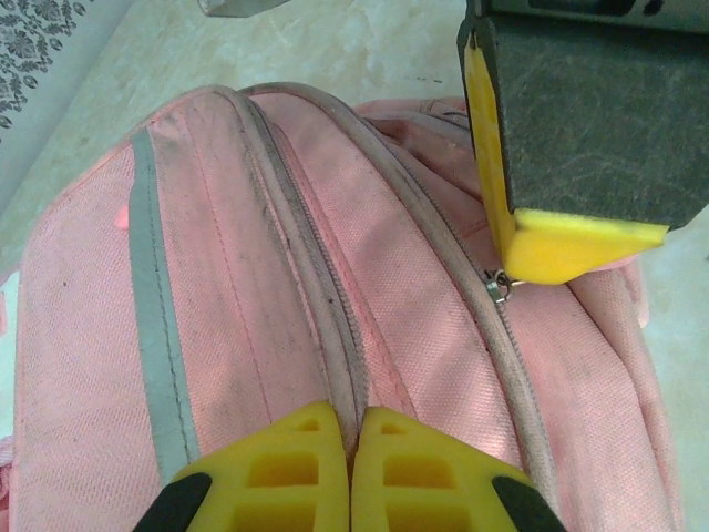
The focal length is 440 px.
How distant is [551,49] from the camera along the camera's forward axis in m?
0.078

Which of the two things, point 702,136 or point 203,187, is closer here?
point 702,136

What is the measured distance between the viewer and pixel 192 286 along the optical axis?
143mm

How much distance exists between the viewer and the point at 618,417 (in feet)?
0.406

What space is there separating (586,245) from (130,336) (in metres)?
0.142

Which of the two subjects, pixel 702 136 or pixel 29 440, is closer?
pixel 702 136

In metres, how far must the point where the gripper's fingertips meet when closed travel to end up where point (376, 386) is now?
0.022

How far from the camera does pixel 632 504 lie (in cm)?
11.5

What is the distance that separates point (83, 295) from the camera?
0.549 ft

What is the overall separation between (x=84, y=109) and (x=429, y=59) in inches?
17.02

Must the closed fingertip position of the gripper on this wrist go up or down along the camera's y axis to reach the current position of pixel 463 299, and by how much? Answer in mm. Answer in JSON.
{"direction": "up", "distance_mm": 26}

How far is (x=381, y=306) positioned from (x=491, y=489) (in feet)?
0.217

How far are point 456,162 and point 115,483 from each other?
169 millimetres

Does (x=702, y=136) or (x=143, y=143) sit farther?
(x=143, y=143)

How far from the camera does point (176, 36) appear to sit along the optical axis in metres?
0.496

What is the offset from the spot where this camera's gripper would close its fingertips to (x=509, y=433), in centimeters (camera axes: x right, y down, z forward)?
(3.7, 0.4, 0.8)

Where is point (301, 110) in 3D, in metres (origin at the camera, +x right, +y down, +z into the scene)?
(-0.018, -0.062, 0.168)

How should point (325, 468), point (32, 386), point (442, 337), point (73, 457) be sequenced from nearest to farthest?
1. point (325, 468)
2. point (442, 337)
3. point (73, 457)
4. point (32, 386)

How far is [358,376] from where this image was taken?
98 mm

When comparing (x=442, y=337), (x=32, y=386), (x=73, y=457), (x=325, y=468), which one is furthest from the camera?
(x=32, y=386)

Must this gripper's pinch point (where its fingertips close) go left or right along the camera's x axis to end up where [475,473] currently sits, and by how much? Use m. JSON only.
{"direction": "right", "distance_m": 0.018}

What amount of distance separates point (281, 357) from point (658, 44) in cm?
10.5

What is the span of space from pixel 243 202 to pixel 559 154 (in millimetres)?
95

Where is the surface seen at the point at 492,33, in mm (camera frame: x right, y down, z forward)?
(27, -44, 80)

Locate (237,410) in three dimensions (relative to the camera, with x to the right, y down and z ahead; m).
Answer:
(-0.031, 0.040, 0.122)

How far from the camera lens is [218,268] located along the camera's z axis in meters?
0.142

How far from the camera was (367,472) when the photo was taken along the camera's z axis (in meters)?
0.065
